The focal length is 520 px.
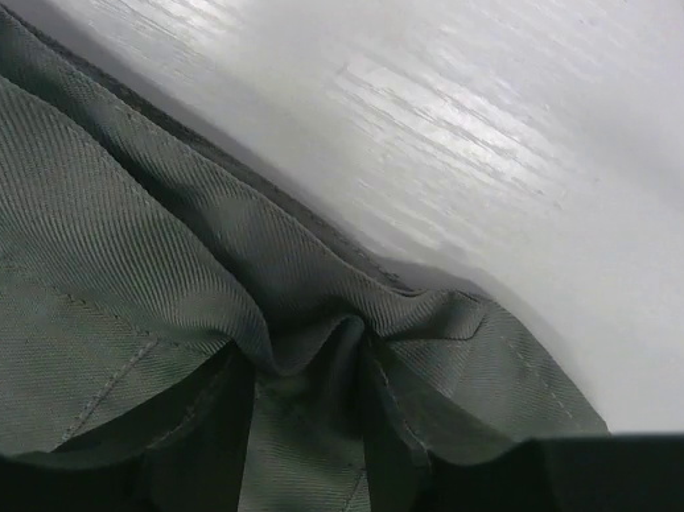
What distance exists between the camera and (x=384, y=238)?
14.9 cm

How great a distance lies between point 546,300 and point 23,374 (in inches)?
5.90

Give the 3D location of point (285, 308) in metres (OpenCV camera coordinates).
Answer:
(-0.016, 0.015, 0.145)

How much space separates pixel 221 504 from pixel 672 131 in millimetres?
148

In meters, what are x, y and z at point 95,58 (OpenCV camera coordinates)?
(-0.060, -0.048, 0.125)

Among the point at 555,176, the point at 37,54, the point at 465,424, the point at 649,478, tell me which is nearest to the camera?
the point at 649,478

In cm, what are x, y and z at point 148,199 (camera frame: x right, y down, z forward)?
(-4.6, -1.3, 12.3)

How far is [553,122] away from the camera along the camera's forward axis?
141 mm

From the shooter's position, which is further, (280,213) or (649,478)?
(280,213)

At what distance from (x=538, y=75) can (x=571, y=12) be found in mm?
16

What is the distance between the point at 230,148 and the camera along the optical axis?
0.136 m

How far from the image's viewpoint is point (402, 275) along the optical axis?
0.154 meters

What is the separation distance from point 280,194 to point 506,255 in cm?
6.8

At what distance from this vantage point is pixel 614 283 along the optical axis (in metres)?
0.161

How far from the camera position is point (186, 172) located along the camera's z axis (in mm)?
128

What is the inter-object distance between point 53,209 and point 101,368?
0.045 metres

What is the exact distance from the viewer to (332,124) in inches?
5.36

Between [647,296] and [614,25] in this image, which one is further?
[647,296]

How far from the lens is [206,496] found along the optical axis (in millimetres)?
88

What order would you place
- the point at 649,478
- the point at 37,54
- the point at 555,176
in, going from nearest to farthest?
the point at 649,478 < the point at 37,54 < the point at 555,176

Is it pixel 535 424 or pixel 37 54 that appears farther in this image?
pixel 535 424

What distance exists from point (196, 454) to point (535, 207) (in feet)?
0.371

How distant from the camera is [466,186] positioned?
0.146m
